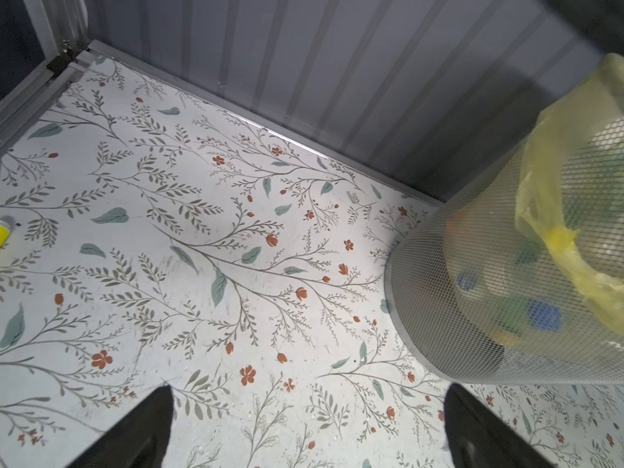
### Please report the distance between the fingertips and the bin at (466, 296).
10.1 in

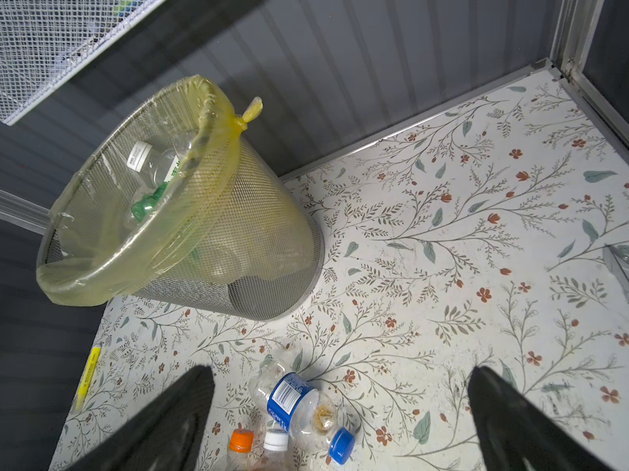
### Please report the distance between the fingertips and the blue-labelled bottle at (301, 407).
11.1 in

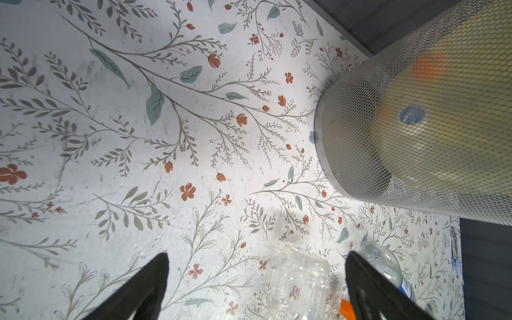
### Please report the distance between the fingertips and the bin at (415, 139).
8.3 in

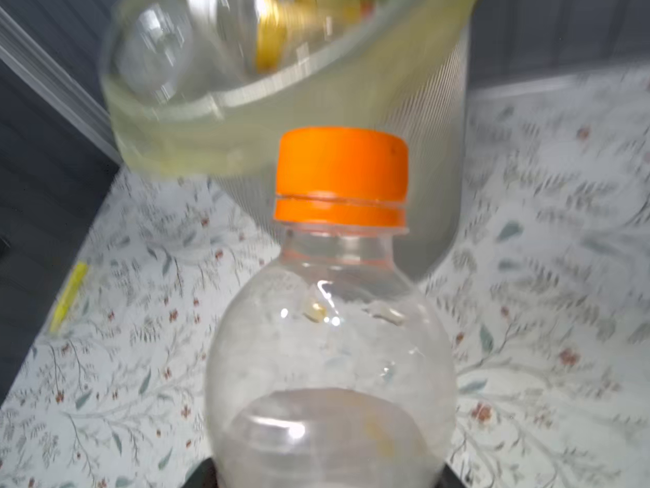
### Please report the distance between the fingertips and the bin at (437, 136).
8.9 in

